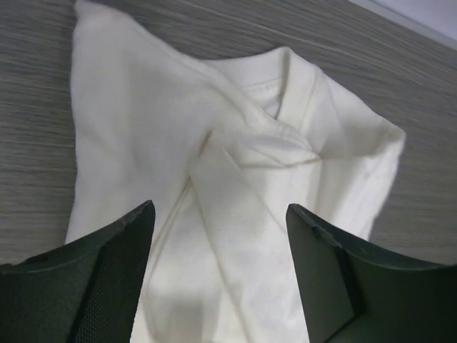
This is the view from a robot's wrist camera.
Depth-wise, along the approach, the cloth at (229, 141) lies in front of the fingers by 6 cm.
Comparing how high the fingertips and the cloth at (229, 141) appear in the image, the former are lower.
